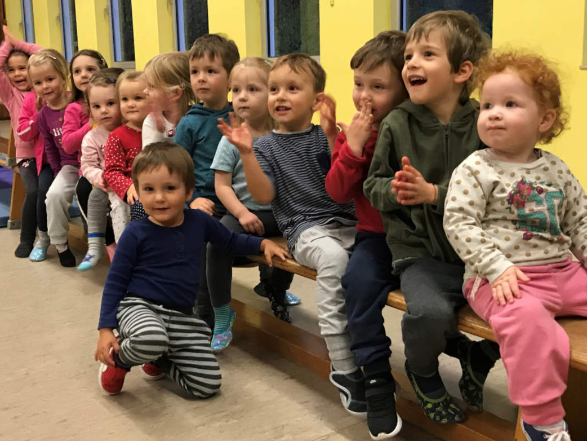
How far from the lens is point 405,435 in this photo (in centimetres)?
210

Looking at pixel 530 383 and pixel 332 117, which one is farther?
pixel 332 117

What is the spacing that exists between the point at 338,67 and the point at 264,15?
161 cm

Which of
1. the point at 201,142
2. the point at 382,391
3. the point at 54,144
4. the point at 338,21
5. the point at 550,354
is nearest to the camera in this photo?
the point at 550,354

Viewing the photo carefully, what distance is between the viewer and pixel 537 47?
71.1 inches

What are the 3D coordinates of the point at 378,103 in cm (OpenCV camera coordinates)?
(26, -36, 218)

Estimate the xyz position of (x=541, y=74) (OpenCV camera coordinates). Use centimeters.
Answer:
(60, -35, 170)

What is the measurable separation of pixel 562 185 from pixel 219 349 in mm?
1505

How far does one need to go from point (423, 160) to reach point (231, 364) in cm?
116

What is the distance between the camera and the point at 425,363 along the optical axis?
189cm

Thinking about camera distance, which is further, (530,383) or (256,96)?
(256,96)

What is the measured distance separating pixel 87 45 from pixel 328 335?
10843 millimetres

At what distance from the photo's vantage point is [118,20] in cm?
1128

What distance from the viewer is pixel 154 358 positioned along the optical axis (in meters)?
2.36

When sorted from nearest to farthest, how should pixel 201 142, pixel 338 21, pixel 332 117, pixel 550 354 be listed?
pixel 550 354
pixel 332 117
pixel 201 142
pixel 338 21

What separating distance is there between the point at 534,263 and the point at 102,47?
10762 mm

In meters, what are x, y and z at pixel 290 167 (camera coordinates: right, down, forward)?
(-0.01, -0.19, 2.53)

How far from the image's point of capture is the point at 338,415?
2237 millimetres

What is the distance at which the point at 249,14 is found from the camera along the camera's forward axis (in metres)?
7.80

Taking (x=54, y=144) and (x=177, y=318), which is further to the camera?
(x=54, y=144)

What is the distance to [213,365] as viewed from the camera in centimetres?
242

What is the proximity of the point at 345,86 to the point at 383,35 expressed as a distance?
15.0ft

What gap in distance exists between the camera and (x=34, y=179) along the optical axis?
4.59m
